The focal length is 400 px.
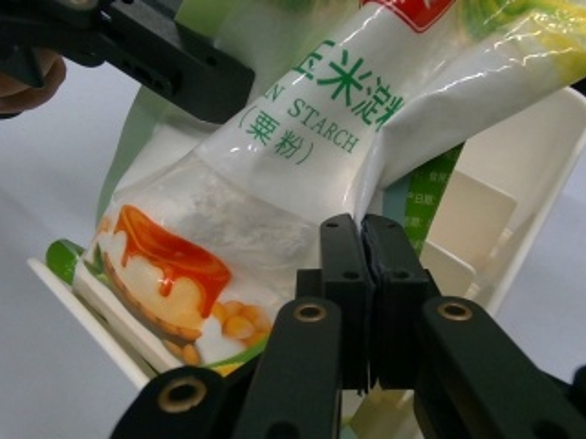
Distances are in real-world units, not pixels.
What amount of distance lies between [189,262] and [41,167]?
22.0 centimetres

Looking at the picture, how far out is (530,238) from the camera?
134 mm

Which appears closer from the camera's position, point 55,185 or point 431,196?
point 431,196

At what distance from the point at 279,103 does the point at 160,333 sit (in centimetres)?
6.7

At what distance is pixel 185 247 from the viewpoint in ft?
0.384

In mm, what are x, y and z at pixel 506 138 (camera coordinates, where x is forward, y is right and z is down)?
(234, 131, -50)

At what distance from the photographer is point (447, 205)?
0.704 ft

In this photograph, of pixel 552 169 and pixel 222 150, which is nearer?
pixel 222 150

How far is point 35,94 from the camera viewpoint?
171 mm

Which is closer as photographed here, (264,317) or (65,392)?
(264,317)

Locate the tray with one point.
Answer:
[541,172]

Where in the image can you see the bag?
(321,138)

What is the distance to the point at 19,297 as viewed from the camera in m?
0.218

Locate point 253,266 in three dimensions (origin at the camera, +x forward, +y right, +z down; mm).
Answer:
(103, -10, 12)

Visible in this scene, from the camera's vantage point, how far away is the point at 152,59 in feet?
0.370

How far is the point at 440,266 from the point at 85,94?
0.313 meters

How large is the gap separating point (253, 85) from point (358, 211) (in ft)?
0.170

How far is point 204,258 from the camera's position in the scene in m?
0.117

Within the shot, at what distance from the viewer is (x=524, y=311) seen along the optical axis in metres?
0.218
